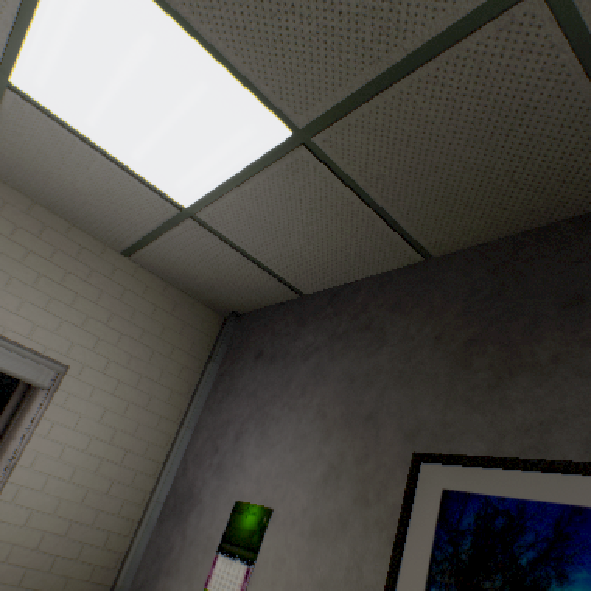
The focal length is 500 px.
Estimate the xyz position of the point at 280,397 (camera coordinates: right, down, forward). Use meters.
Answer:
(-0.08, 0.59, 2.82)

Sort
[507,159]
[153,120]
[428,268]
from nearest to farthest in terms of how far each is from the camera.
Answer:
[507,159]
[153,120]
[428,268]

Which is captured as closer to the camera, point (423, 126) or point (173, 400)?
point (423, 126)

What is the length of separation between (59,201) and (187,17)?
1816 mm

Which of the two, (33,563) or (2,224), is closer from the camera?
(33,563)

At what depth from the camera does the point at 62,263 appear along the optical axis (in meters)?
3.34

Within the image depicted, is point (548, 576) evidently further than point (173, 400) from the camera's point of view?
No

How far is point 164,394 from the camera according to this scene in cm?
358

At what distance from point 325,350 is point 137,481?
1673 mm

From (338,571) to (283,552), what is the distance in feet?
1.16

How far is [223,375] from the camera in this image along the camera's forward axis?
3.50m

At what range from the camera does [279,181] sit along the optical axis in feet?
7.72

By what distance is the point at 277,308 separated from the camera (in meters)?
3.42

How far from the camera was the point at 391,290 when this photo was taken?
8.49 feet

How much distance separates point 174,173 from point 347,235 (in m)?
0.92

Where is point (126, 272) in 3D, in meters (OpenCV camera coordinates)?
(-1.19, -0.15, 3.59)

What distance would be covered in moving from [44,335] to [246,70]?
2188 mm

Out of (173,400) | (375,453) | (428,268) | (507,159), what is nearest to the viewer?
(507,159)

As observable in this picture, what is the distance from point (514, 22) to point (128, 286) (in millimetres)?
2890

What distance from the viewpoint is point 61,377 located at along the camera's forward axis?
10.4 feet

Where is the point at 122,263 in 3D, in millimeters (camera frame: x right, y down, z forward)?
(-1214, -211, 3586)

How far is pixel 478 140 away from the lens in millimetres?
1807

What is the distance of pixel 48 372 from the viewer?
10.2 feet
